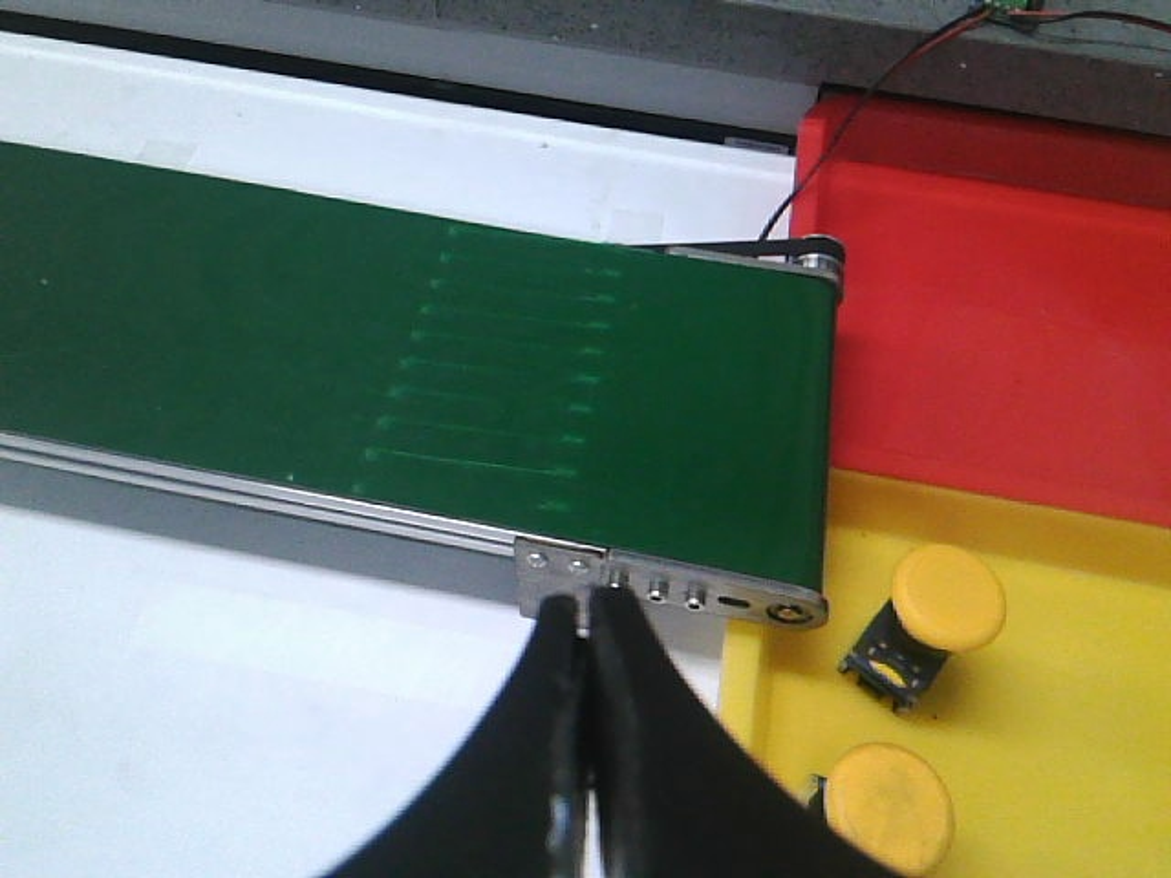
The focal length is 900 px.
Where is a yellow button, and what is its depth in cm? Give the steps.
Location: (945, 595)
Opposite edges: (935, 646), (963, 551)
Size in the image = √((963 − 935)² + (646 − 551)²) = 99 px
Physical size ≈ 3.6 cm
Distance = focal length × physical size ÷ size in the image = 900 × 3.6 ÷ 99 = 32.7 cm
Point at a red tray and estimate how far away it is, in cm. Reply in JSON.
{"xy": [1007, 315], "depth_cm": 48.1}
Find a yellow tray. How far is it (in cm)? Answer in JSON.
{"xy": [1043, 727], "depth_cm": 36.0}
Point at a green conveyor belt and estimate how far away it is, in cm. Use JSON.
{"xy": [599, 394], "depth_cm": 36.1}
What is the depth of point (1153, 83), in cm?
45.8
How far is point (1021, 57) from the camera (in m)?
0.46
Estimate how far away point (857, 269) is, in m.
0.49
